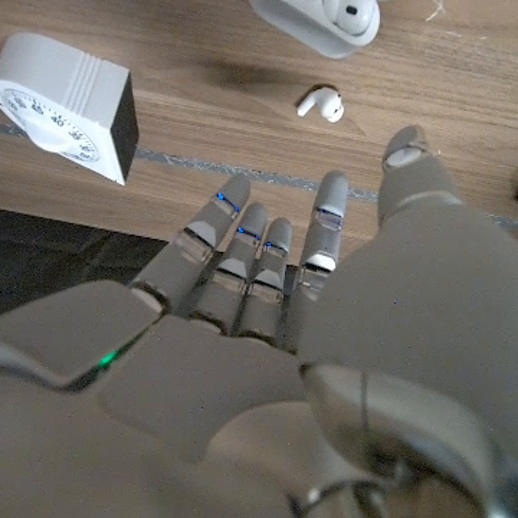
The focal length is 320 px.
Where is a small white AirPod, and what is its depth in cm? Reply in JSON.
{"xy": [325, 98], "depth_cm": 20.1}
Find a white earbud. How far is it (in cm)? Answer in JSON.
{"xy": [351, 22], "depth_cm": 13.6}
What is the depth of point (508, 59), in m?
0.168
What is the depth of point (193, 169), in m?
0.324
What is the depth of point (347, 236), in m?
0.416
